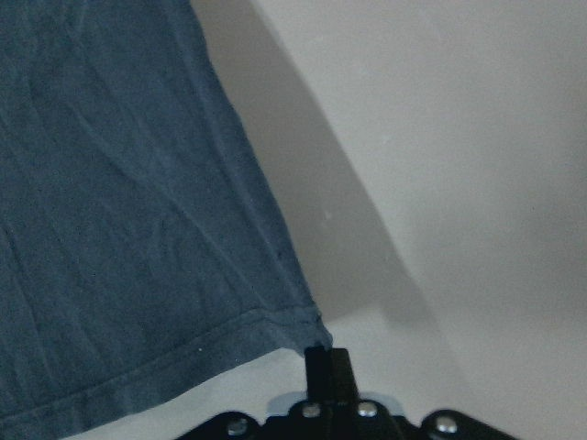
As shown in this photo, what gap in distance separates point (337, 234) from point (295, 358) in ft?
0.204

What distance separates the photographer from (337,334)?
7.84 inches

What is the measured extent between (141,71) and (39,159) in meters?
0.072

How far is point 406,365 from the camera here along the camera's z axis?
194 millimetres

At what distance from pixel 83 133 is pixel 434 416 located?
19.9 cm

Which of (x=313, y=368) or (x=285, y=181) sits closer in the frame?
(x=313, y=368)

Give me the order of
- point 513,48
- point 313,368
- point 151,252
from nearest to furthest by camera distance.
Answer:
1. point 313,368
2. point 513,48
3. point 151,252

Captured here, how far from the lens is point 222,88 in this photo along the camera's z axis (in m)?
0.198

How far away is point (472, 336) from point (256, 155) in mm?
129

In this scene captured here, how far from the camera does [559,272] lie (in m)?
0.180

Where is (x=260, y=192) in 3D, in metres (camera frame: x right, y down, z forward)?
(-0.016, -0.012, 0.191)

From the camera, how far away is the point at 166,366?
203 mm

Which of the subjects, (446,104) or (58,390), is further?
(58,390)

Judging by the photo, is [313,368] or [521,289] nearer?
[313,368]

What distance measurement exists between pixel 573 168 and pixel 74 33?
0.238 metres

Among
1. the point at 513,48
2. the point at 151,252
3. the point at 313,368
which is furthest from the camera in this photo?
the point at 151,252

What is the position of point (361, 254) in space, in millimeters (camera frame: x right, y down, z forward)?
(31, 17, 196)

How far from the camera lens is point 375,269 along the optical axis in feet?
0.639

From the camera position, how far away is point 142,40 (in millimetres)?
202

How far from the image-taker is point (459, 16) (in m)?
0.183

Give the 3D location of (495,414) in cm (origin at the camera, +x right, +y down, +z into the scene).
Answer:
(8.9, 8.7, 18.7)

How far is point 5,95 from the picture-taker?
8.56 inches

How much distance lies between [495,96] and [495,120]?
0.010 m
